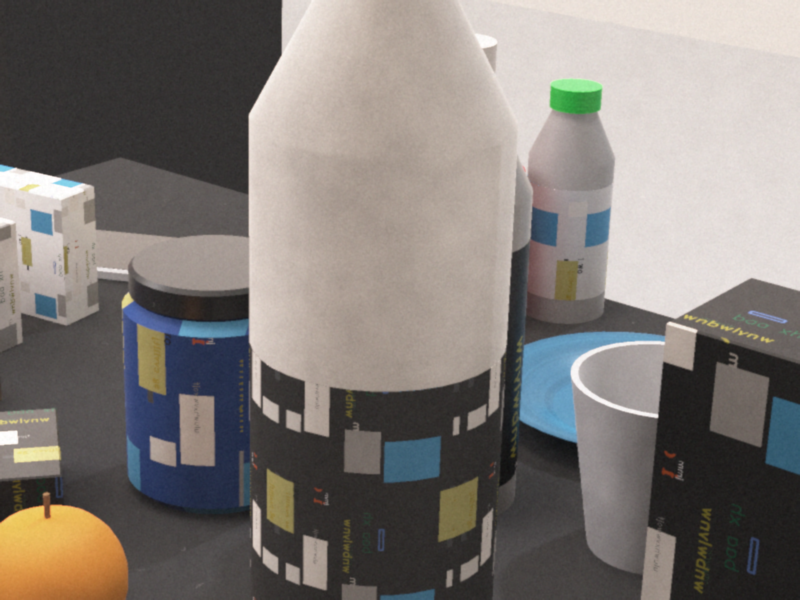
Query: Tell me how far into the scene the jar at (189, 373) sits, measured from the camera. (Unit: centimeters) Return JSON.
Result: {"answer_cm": 75.5}
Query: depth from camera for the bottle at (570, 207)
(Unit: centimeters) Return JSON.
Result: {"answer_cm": 98.8}
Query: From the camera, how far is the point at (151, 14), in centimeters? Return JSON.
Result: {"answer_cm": 282.4}
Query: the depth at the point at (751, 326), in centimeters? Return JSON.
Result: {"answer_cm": 60.2}
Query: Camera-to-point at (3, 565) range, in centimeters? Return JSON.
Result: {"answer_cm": 65.0}
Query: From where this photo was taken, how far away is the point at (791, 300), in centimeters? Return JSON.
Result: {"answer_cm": 62.7}
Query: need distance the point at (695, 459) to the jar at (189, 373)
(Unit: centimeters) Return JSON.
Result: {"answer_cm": 24.6}
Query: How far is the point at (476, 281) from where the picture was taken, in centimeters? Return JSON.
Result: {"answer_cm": 54.6}
